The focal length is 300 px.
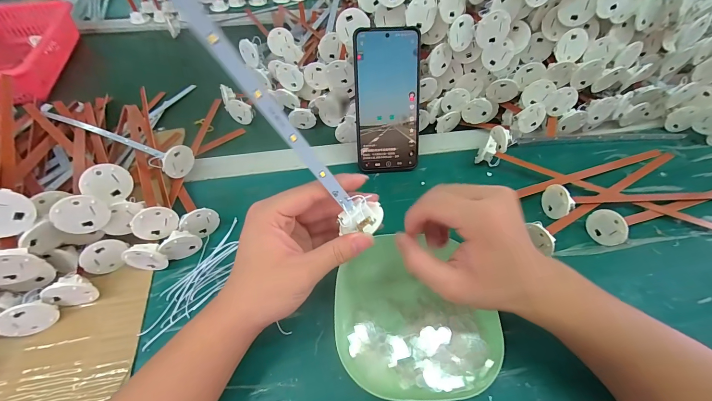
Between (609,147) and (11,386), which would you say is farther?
(609,147)

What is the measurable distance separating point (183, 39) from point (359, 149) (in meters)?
0.486

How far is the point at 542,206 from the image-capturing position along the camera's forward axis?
366 millimetres

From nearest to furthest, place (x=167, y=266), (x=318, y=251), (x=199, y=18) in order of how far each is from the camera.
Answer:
(x=318, y=251)
(x=167, y=266)
(x=199, y=18)

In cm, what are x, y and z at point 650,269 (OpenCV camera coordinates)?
(31.7, 7.4, 32.6)

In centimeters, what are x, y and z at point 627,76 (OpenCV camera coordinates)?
(34.6, -15.8, 38.6)

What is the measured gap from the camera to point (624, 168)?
40.5 cm

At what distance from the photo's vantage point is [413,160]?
387 mm

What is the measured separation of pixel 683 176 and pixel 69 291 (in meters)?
0.703

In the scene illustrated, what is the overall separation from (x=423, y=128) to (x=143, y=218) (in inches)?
13.79

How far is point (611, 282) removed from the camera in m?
0.315

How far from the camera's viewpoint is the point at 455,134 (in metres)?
0.443

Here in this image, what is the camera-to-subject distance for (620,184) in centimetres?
37.6

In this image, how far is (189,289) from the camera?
299 mm

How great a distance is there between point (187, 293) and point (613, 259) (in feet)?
1.468

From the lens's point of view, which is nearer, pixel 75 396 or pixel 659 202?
pixel 75 396

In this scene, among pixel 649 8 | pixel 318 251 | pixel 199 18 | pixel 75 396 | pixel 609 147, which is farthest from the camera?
pixel 199 18

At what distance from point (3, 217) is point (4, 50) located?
22.20 inches

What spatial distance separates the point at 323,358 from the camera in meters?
0.272

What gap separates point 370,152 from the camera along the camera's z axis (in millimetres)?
381

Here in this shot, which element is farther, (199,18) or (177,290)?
(199,18)

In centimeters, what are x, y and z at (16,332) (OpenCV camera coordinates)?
(-29.3, 11.4, 26.1)

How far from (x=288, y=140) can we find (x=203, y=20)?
615 mm
